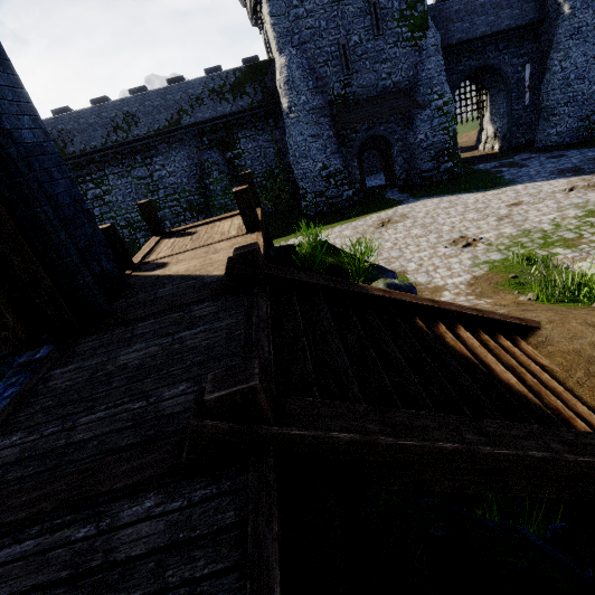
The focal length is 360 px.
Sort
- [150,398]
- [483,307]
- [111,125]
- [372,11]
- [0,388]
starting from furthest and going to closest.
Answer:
[111,125] → [372,11] → [483,307] → [0,388] → [150,398]

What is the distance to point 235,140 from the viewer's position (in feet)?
87.1

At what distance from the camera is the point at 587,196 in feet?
48.4

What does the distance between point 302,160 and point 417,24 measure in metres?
11.1

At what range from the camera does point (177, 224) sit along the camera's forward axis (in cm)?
2879

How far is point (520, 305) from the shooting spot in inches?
331

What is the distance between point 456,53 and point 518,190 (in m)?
14.6

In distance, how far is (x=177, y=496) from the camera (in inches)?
98.1

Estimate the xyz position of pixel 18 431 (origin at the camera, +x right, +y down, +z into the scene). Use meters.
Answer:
(-2.70, 1.29, 3.71)

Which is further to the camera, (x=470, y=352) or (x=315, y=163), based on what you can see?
(x=315, y=163)

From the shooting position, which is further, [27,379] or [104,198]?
[104,198]

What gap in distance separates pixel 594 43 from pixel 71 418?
113 feet

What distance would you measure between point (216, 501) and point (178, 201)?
28.5 metres

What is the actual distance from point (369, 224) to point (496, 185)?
848cm

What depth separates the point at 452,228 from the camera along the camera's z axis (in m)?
15.6

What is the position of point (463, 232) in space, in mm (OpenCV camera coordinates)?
(7229, -2868, 14995)

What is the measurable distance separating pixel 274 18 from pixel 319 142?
7.40m

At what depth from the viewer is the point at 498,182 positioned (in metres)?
20.8

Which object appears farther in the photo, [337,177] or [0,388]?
[337,177]

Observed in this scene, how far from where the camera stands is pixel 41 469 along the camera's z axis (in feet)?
10.3

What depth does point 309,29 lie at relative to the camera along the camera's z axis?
2140 centimetres

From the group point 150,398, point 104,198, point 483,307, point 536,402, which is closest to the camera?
point 150,398

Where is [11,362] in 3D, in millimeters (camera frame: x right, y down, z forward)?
(-4558, 1030, 6078)
